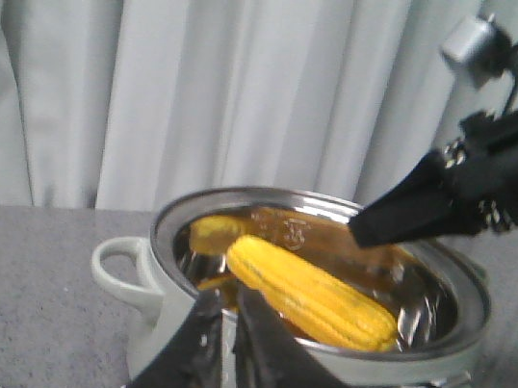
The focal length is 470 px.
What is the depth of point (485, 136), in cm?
27.2
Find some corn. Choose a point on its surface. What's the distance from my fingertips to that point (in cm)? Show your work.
Where the fingertips would meet: pixel (227, 346), depth ≈ 11.6 cm
Corn: pixel (327, 308), depth ≈ 36.3 cm
Forward = object depth − fingertip depth = 36.3 − 11.6 = 24.7 cm
Right of the fingertips ≈ 7.6 cm
Down from the fingertips ≈ 4.1 cm
Total distance = √(forward² + right² + down²) = √(24.7² + 7.6² + 4.1²) = 26.2 cm
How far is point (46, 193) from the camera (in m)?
0.653
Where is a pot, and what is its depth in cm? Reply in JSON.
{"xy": [434, 293], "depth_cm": 36.7}
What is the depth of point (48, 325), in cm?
43.5
